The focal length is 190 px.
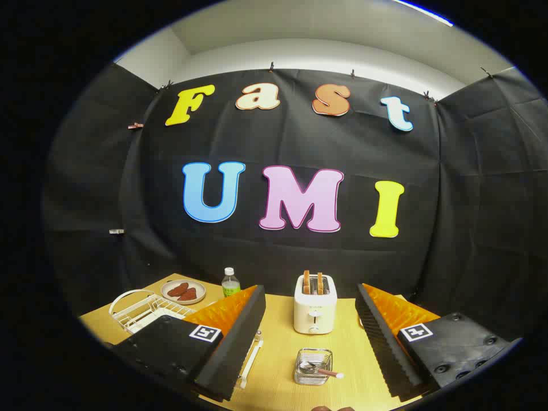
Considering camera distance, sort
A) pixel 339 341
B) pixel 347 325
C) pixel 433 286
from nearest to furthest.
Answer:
1. pixel 339 341
2. pixel 347 325
3. pixel 433 286

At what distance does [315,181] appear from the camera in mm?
755

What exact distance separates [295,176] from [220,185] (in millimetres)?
332

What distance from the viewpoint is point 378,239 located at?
28.33 inches

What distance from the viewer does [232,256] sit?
0.80 metres

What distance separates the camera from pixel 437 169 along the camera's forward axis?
2.242 ft

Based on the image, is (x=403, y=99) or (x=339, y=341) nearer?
(x=339, y=341)

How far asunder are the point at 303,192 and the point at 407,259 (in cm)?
62.8

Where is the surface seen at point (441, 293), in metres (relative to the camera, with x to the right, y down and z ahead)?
(0.822, 0.527, 0.555)

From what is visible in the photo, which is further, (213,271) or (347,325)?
(213,271)

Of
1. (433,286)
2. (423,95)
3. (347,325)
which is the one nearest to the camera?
(347,325)

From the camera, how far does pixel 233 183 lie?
2.627 feet

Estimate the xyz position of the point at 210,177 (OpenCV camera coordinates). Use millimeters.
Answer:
(-293, -144, 818)

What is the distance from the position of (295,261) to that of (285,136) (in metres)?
0.62

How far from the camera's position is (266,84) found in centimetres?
80.1

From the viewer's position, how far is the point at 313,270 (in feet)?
2.47

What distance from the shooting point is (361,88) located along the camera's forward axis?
29.12 inches

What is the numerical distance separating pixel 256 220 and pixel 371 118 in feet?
2.56

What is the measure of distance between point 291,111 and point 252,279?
2.976 feet

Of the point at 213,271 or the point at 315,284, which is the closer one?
the point at 315,284

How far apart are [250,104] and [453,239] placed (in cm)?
128.0

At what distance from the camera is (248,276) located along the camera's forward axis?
0.79 meters

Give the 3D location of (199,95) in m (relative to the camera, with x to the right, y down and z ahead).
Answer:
(-0.490, -0.736, 0.859)
